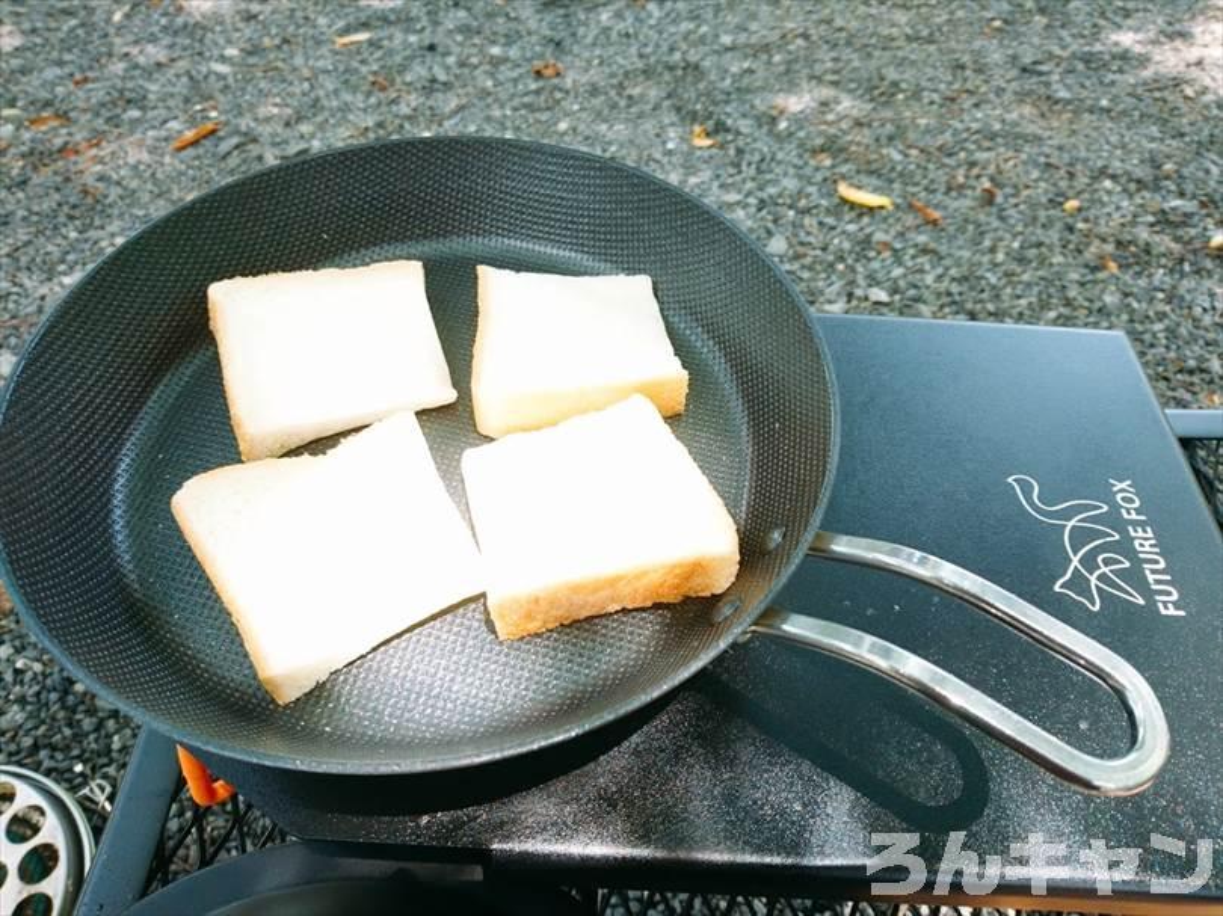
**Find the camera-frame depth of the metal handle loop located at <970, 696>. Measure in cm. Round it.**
28 cm

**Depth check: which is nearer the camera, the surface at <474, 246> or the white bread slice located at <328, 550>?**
the white bread slice located at <328, 550>

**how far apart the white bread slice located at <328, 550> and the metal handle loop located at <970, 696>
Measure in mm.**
158 mm

